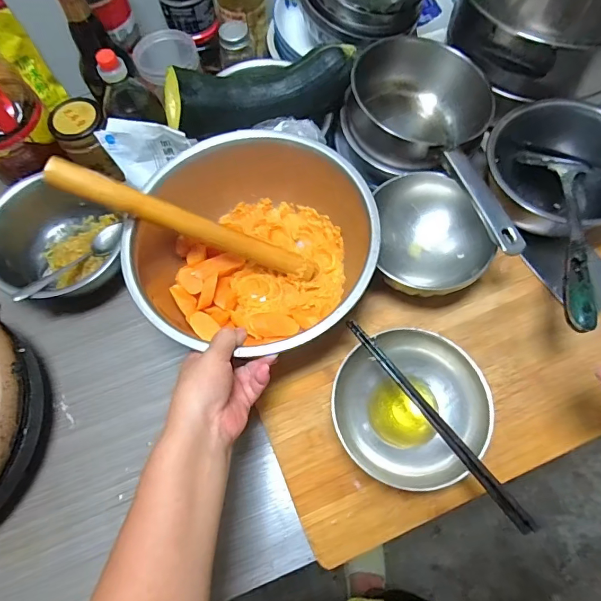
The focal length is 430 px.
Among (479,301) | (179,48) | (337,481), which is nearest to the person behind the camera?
(337,481)

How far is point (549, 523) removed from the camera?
1.159m

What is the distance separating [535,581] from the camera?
110.8 centimetres

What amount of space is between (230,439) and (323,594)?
39.40 inches

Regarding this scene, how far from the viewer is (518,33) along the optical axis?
0.507m

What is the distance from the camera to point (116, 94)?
51.1cm

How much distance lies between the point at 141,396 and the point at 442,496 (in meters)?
0.371

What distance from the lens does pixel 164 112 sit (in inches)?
21.67

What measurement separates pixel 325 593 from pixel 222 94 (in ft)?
3.873

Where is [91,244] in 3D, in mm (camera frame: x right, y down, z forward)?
(-283, -76, 576)

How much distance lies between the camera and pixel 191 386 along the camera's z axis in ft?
1.131

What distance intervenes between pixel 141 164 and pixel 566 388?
0.566m

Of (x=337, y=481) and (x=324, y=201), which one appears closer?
(x=337, y=481)

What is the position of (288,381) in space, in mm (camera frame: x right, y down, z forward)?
(-14, 94, 491)

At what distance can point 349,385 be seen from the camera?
0.435m

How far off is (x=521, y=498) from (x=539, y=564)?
0.156 metres

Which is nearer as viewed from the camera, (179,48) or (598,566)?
(179,48)

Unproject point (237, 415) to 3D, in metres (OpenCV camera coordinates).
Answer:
(-0.054, 0.098, 0.363)

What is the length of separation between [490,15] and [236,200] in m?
0.378

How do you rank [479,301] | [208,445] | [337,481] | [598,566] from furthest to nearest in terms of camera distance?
[598,566]
[479,301]
[337,481]
[208,445]

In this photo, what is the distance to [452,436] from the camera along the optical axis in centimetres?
39.3

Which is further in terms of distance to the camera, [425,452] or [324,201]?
[324,201]

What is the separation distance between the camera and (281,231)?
0.560m
